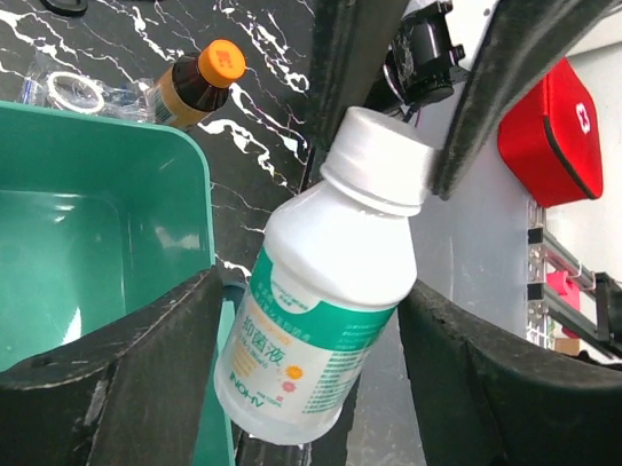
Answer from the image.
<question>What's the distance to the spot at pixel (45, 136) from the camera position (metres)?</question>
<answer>about 0.220 m</answer>
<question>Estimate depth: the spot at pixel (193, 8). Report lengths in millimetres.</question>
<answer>about 412 mm</answer>
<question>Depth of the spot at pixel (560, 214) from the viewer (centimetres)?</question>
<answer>about 248.3 cm</answer>
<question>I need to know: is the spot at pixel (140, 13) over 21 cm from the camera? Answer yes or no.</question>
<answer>yes</answer>
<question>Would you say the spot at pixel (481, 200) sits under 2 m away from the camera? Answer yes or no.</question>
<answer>yes</answer>
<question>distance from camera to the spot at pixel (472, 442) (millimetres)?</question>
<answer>about 81 mm</answer>
